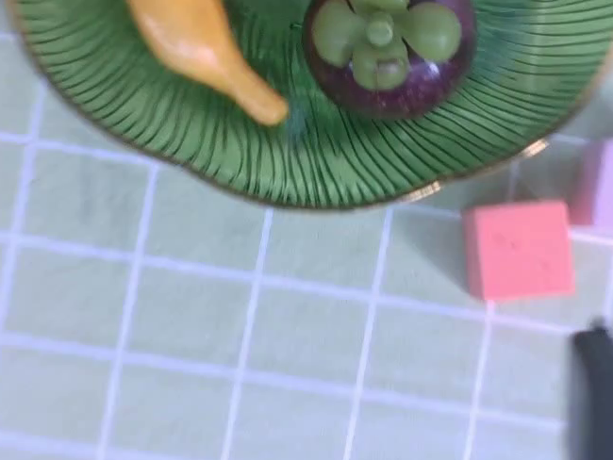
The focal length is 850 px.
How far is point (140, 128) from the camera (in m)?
0.310
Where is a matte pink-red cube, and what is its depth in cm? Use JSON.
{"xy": [517, 234], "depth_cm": 31.3}
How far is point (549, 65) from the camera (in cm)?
32.6
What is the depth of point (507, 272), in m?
0.314
